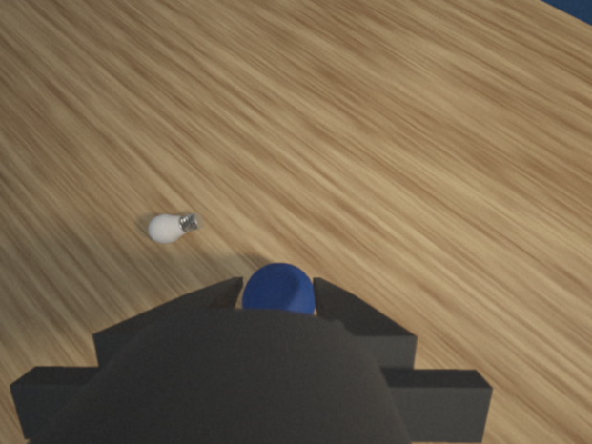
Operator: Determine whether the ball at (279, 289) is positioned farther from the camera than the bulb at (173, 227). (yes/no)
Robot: No
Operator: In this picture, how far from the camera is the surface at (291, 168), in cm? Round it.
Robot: Roughly 17 centimetres from the viewpoint.
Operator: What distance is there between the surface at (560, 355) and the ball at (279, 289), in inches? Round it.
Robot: That's roughly 7 inches.
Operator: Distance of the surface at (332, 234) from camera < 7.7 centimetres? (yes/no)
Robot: No
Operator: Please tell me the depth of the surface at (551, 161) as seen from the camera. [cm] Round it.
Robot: It's about 15 centimetres away.
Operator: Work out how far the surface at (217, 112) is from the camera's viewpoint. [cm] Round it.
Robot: That's 19 centimetres.
